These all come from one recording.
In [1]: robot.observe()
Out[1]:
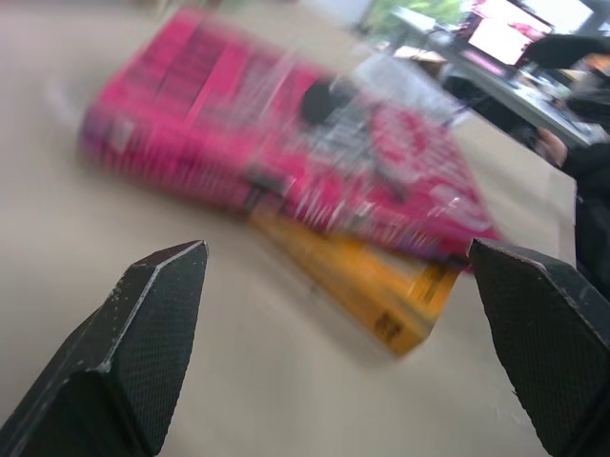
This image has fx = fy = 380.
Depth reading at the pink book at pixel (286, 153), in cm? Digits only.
19.5
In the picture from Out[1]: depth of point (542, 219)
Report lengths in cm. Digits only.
43.4
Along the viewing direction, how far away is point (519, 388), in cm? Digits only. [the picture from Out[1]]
7.7
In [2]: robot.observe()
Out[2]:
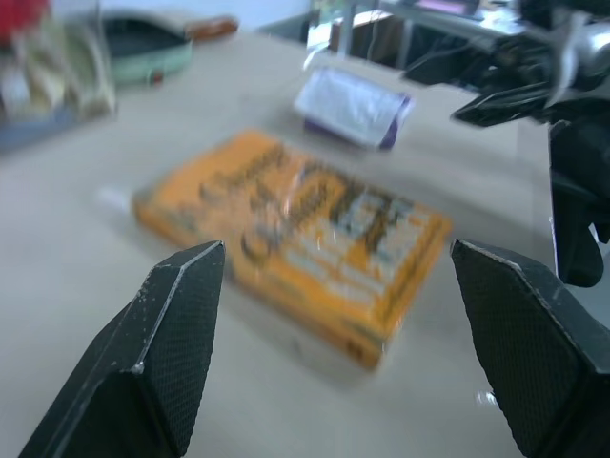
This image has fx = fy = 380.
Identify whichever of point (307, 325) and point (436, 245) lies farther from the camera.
point (436, 245)
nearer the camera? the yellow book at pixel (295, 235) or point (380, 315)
point (380, 315)
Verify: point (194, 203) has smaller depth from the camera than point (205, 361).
Nope
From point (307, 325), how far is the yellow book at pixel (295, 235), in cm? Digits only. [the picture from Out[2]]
8.0
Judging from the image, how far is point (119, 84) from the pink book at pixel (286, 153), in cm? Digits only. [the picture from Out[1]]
8.7
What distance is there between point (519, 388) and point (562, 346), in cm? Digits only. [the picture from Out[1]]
1.7
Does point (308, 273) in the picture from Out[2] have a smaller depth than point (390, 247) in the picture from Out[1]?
Nope
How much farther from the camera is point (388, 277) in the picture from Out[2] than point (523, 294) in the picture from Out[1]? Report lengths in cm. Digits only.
20.2
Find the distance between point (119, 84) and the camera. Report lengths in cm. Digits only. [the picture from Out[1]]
18.1
